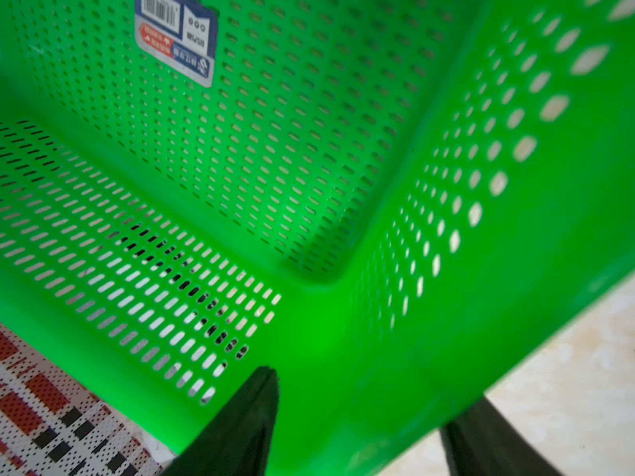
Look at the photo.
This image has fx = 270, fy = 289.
> State the distance between the gripper fingertips and the green basket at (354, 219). No need to be exact.
3 in
